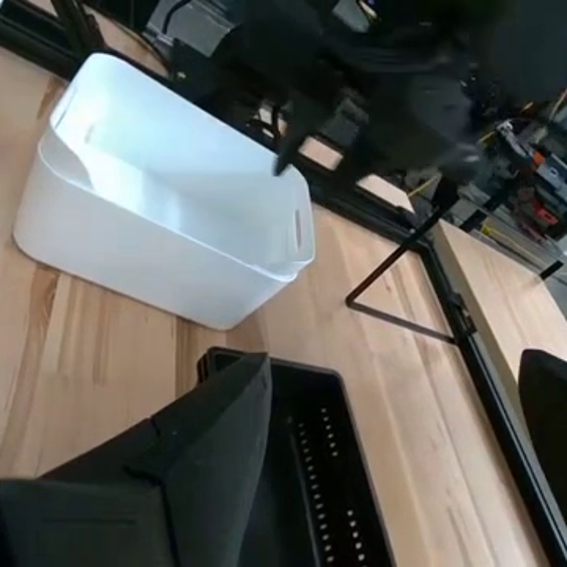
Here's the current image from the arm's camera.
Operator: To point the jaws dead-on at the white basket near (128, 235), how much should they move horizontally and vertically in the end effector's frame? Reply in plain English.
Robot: The alignment correction needed for the white basket near (128, 235) in the gripper's frame is 16.3 cm to the left and 3.4 cm down.
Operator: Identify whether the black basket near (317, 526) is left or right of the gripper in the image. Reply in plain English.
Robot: Left, no doubt.
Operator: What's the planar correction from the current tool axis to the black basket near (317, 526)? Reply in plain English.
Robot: Aligning the claw with the black basket near (317, 526) in the tool frame takes 3.5 cm to the left and 22.2 cm down.
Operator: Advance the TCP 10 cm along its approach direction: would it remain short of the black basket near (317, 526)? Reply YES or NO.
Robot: YES
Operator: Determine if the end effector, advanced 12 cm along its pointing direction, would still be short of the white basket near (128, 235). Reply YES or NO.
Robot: YES
